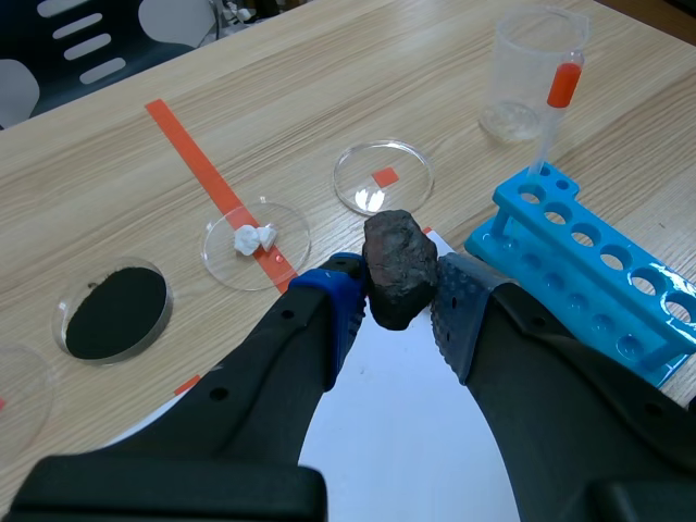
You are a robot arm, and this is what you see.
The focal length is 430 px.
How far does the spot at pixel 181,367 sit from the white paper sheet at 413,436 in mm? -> 170 millimeters
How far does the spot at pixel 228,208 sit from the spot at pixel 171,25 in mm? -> 1566 millimeters
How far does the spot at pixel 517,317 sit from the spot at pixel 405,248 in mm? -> 50 millimeters
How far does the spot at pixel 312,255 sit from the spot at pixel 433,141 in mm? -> 172 millimeters
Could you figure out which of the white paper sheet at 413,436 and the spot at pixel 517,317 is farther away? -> the white paper sheet at 413,436
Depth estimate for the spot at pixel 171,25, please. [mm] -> 1572 millimeters
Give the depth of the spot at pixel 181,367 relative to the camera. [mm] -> 307 millimeters
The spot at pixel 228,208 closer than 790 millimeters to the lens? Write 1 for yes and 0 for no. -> 1
